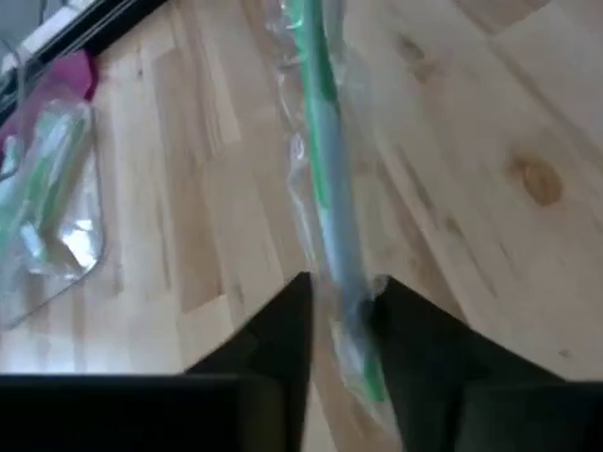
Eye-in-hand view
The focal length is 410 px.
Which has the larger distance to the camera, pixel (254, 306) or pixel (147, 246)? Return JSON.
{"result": "pixel (147, 246)"}
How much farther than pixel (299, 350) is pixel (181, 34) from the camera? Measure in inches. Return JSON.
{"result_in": 13.6}
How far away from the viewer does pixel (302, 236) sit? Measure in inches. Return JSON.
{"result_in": 10.4}
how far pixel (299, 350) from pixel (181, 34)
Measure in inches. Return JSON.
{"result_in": 16.9}
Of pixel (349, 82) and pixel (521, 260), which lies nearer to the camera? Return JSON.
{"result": "pixel (521, 260)"}
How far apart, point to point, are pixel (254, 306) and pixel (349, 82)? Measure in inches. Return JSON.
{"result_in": 6.8}
